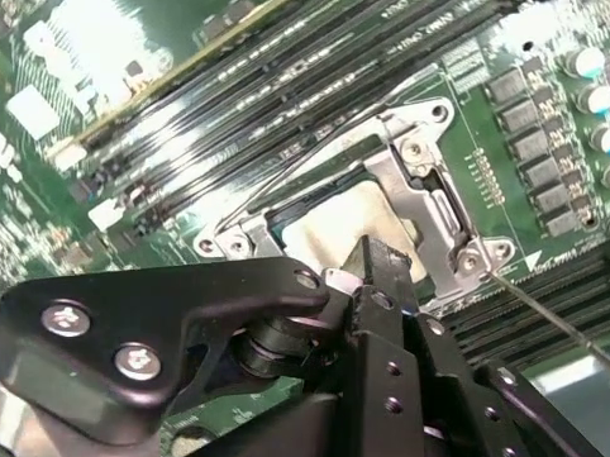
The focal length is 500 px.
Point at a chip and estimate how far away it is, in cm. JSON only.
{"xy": [504, 87], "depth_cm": 15.4}
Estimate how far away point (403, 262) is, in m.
0.17
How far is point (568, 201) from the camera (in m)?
0.18
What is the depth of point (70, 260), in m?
0.19
